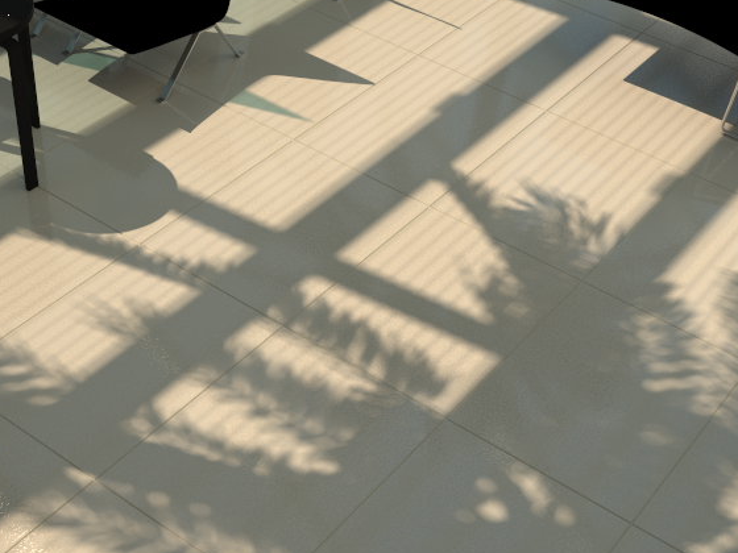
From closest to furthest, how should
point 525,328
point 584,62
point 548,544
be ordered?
point 548,544 → point 525,328 → point 584,62

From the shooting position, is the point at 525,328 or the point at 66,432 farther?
the point at 525,328

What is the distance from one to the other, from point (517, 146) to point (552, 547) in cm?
258

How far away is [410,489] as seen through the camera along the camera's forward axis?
168 inches

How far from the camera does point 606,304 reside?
17.1ft

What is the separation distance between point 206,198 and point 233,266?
0.52 metres

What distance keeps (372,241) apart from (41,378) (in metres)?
1.68

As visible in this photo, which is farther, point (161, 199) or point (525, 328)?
point (161, 199)

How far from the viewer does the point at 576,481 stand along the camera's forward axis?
14.4ft

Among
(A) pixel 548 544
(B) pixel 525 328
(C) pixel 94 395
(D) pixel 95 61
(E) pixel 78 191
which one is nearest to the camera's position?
(A) pixel 548 544

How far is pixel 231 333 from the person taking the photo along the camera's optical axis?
4.81 metres

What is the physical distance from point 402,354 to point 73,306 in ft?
4.62

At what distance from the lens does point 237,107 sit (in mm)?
6149

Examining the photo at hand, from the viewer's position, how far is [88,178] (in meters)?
5.55

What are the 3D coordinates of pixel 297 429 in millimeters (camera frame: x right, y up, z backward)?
(-277, -591, -4429)

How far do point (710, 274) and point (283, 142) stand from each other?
215cm

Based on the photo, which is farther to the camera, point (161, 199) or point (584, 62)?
point (584, 62)

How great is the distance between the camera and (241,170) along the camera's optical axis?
5721 millimetres

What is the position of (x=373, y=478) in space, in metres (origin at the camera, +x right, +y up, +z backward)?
(0.02, -0.76, -4.28)

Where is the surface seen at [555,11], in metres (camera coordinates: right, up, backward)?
(1.09, 1.54, -7.29)

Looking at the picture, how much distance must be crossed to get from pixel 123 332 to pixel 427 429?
4.36ft

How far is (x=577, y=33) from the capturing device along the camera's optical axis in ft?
23.3

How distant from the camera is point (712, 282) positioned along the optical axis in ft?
17.8
